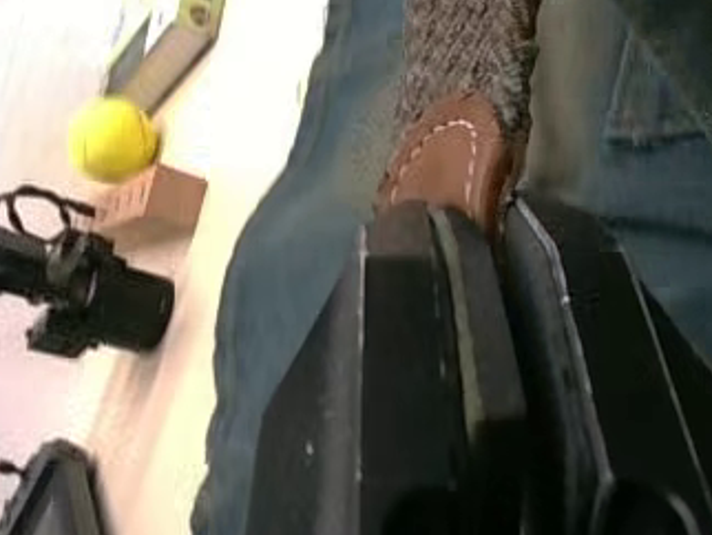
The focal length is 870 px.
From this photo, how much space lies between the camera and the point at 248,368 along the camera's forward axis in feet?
1.23

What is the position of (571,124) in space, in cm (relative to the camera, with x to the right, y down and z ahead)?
(5.9, -3.9, 23.3)

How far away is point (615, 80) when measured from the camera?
8.74 inches

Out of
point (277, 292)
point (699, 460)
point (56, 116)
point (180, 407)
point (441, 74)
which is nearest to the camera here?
point (699, 460)

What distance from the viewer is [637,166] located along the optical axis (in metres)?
0.20

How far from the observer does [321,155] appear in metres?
0.39

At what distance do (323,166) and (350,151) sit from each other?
0.072ft

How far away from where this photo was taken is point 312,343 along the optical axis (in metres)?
0.07

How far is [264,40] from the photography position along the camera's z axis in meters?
0.52

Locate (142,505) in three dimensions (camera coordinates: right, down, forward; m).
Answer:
(-0.111, 0.124, 0.474)

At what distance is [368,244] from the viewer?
7.7 centimetres

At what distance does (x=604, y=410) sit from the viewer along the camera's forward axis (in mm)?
61

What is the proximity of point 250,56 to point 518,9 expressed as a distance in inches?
17.57

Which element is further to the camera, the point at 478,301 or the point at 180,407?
the point at 180,407

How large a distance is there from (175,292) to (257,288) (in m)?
0.16

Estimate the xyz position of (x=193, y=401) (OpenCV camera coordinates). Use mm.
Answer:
(-82, 67, 455)

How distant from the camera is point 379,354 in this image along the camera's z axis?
64 mm

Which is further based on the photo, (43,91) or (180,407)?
(43,91)

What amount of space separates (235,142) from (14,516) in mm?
262

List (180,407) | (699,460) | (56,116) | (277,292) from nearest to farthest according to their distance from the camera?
(699,460) → (277,292) → (180,407) → (56,116)

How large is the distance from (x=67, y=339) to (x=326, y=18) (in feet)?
0.77

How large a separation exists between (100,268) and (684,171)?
38.8 centimetres

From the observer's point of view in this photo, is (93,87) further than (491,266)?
Yes
